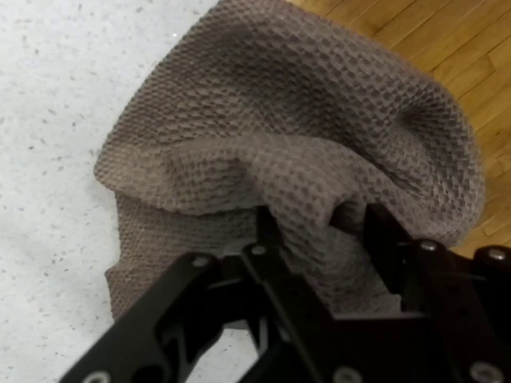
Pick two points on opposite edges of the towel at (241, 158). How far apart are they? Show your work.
True size ~ 17.4 cm
Edges: (96, 162), (479, 152)
Apparent size = sqrt((479 - 96)**2 + (162 - 152)**2) = 383 px
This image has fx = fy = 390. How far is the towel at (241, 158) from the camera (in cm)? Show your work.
Distance = focal length * true size / apparent size = 390 * 17.4 / 383 = 17.7 cm
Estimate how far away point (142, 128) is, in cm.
17.6
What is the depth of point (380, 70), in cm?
14.9
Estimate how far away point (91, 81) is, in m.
0.183
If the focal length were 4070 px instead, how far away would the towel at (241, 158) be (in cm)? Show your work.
Distance = focal length * true size / apparent size = 4070 * 17.4 / 383 = 184.9 cm
